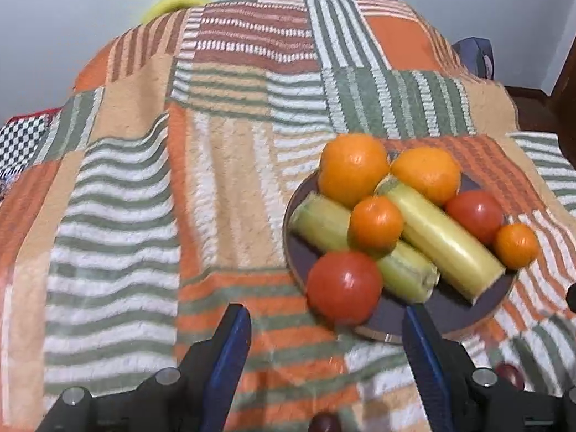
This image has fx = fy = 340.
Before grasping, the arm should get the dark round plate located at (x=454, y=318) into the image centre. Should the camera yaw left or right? right
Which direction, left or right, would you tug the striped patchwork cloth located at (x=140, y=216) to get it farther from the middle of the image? left
